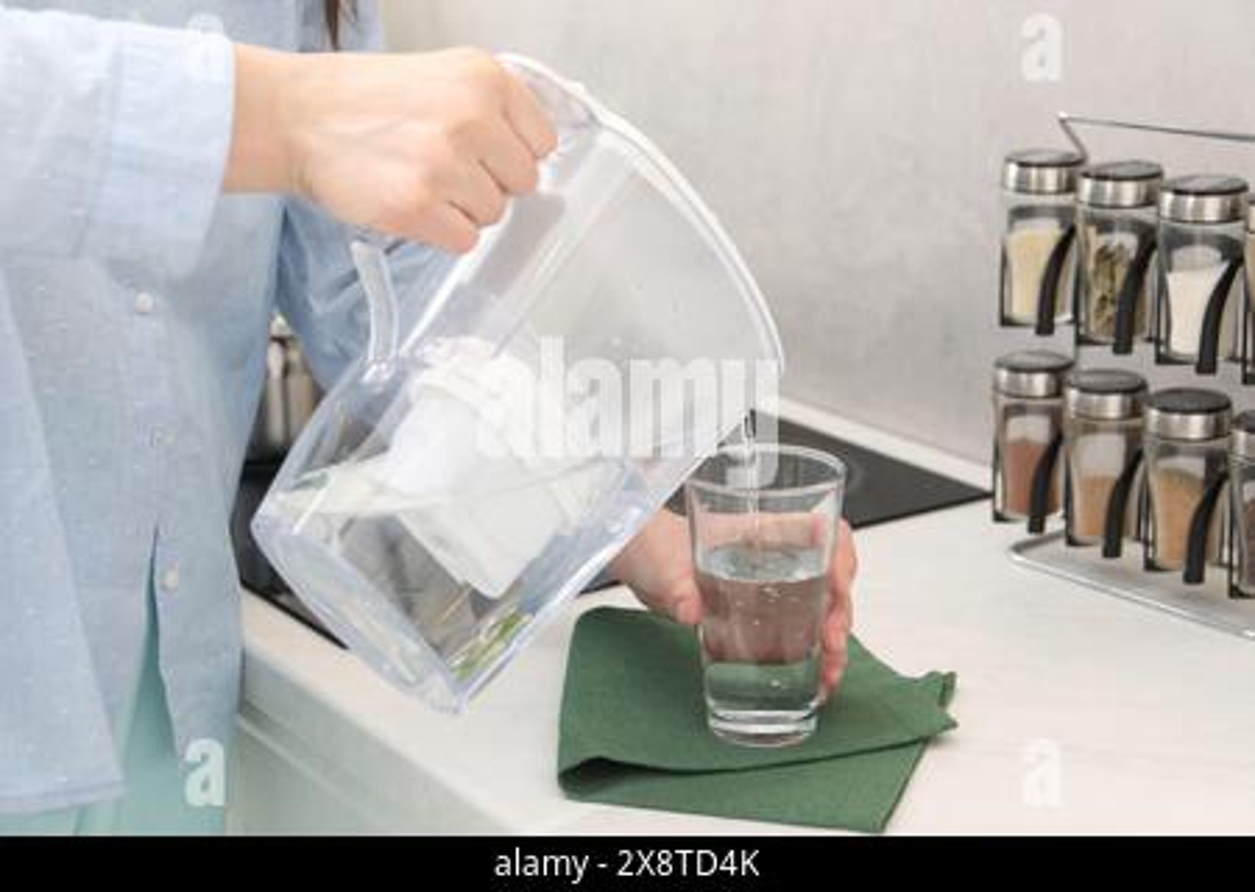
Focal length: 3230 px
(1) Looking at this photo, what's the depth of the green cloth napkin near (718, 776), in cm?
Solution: About 149 centimeters from the camera.
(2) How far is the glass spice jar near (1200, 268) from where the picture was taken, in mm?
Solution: Estimated at 1680 millimeters.
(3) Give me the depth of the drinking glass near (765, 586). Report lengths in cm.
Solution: 150 centimeters, roughly.
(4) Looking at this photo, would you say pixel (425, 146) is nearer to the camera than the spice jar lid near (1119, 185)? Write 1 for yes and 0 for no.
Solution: 1
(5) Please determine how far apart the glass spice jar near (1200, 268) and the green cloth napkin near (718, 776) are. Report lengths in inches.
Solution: That's roughly 16 inches.
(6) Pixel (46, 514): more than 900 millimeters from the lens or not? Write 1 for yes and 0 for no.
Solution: 1
